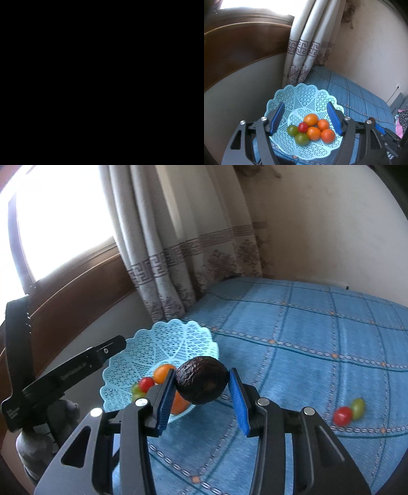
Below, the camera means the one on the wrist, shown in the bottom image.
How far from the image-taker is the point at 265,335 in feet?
0.941

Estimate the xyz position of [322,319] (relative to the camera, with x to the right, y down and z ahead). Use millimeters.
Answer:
(257, -27, 265)

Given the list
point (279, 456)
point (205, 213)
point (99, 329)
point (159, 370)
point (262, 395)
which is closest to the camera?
point (279, 456)

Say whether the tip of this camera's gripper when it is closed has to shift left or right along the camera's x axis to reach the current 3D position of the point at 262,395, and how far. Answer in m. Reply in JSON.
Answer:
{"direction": "right", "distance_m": 0.084}

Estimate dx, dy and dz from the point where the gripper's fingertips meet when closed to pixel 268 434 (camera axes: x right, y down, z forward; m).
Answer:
(0.027, 0.008, -0.076)

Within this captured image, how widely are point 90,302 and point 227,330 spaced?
32.1 centimetres

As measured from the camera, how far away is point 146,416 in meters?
0.070

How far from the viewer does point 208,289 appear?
1.526 ft

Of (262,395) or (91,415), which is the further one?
(262,395)

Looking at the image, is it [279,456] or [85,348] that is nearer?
[279,456]

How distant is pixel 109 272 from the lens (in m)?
0.314

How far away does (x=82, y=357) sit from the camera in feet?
0.329

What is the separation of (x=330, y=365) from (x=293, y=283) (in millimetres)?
321

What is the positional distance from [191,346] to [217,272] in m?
0.391

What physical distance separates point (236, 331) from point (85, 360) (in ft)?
0.889

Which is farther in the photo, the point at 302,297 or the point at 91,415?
the point at 302,297

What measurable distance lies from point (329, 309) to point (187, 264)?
15.71 inches

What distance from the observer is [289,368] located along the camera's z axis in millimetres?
219

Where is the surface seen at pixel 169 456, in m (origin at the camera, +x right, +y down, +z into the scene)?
(-0.045, 0.172, 0.162)

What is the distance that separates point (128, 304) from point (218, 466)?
0.397m

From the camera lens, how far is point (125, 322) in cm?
37.7

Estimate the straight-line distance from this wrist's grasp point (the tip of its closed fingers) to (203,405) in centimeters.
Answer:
11.4

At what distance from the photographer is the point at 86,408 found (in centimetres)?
29.7

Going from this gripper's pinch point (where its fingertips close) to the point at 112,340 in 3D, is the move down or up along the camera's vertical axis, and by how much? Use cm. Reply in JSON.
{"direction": "up", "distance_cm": 2.7}

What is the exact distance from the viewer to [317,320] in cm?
26.9

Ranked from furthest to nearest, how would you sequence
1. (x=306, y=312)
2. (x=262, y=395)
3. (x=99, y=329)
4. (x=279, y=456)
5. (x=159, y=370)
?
(x=99, y=329)
(x=306, y=312)
(x=159, y=370)
(x=262, y=395)
(x=279, y=456)

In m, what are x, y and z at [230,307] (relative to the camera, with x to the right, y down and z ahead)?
(0.069, -0.065, 0.388)
